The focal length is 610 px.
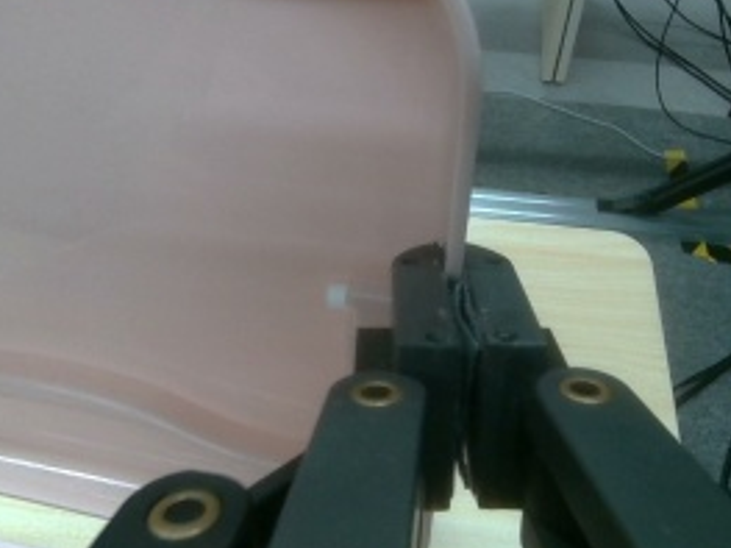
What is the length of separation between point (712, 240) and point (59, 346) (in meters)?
1.203

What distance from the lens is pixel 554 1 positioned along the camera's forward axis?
4.619ft

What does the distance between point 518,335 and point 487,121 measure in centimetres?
135.3

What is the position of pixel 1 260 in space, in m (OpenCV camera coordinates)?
(-0.112, -0.004, 0.189)

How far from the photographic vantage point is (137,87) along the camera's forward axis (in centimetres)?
16.2

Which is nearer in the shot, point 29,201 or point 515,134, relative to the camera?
point 29,201

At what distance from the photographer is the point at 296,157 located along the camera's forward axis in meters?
0.156

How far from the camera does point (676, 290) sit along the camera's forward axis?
1068 mm

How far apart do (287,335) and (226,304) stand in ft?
0.066

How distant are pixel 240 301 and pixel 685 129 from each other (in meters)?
1.399

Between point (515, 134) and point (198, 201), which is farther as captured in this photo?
point (515, 134)

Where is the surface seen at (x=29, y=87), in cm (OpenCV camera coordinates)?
(-9.4, -5.2, 17.0)

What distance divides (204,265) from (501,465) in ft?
0.387

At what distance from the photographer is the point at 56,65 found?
16.5 cm

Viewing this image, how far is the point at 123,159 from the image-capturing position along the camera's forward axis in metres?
0.171

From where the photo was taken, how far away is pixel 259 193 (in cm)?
16.4

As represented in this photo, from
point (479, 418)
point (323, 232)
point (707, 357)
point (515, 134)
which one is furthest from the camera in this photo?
point (515, 134)

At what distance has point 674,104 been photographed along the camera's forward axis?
1.362 metres

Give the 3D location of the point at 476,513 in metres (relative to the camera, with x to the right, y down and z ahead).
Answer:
(0.054, 0.116, 0.294)

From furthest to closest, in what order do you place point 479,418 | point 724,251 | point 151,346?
point 724,251
point 151,346
point 479,418

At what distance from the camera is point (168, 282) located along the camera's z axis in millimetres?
179

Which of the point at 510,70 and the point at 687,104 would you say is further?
the point at 510,70
